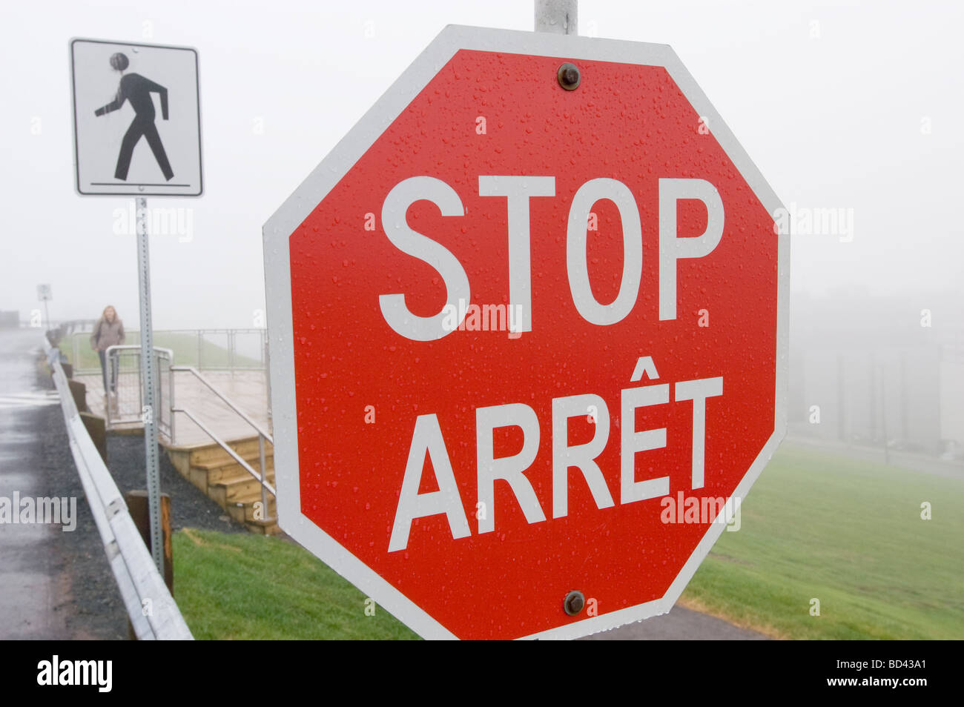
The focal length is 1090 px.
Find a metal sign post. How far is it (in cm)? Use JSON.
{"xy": [139, 173], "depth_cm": 432.3}
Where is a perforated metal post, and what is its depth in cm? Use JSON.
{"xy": [150, 379], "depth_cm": 428.5}
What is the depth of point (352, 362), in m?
1.898
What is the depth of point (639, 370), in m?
2.059
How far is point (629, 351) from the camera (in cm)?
205.4
